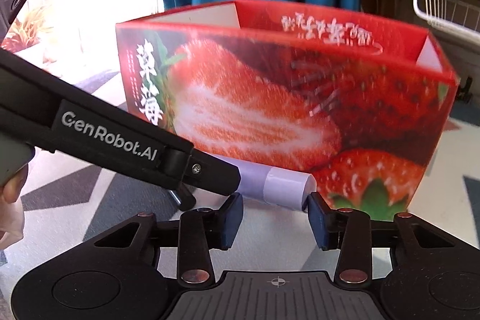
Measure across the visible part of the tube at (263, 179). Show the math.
True span ≈ 2.0 cm
Opposite edges: (259, 201), (267, 165)
Span in the image = sqrt((267 - 259)^2 + (201 - 165)^2) = 37 px
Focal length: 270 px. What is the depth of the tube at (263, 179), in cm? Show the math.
Depth = focal length * true span / span in the image = 270 * 2.0 / 37 = 14.6 cm
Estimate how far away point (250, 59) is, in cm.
17.0
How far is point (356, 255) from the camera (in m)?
0.07
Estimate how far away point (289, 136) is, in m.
0.18
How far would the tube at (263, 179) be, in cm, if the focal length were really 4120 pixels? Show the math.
Depth = focal length * true span / span in the image = 4120 * 2.0 / 37 = 222.7 cm
